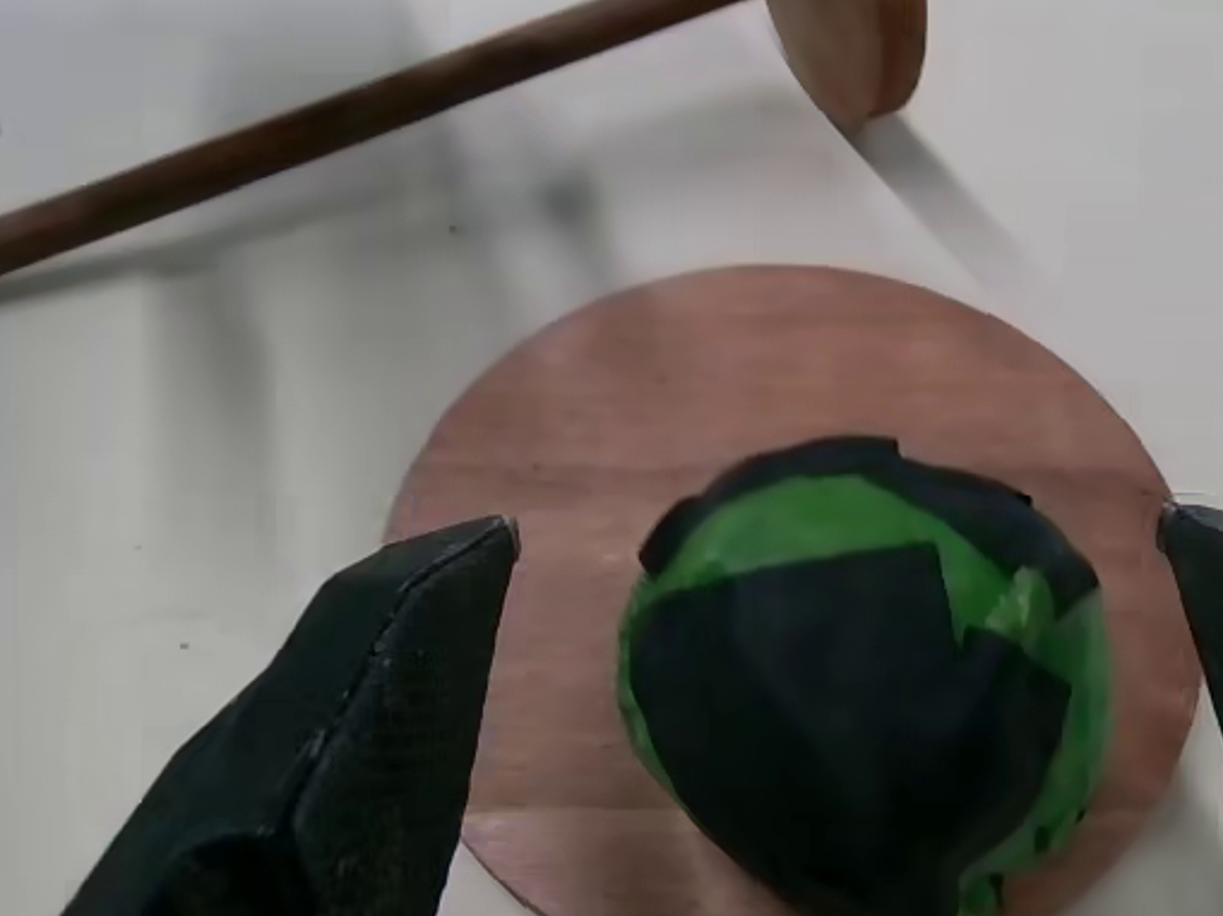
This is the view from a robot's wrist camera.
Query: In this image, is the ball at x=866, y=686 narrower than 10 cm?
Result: yes
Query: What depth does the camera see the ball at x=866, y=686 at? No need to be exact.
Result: 9 cm
